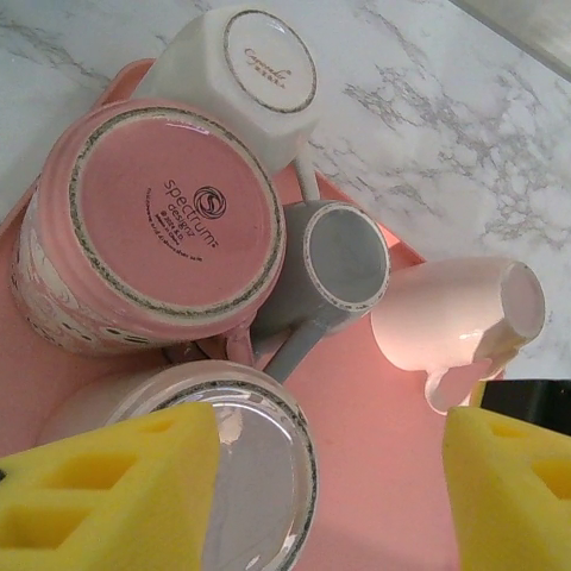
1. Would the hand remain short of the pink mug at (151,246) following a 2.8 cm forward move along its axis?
yes
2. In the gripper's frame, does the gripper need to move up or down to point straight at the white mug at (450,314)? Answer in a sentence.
To aim directly at the white mug at (450,314), the end effector must shift, in its own frame, down.
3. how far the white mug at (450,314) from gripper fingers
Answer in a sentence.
Measured at the fingertips, my distance to the white mug at (450,314) is 22.1 cm.
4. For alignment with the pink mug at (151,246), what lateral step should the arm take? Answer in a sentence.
The side-to-side move that centers the gripper on the pink mug at (151,246) is 5.9 cm left.
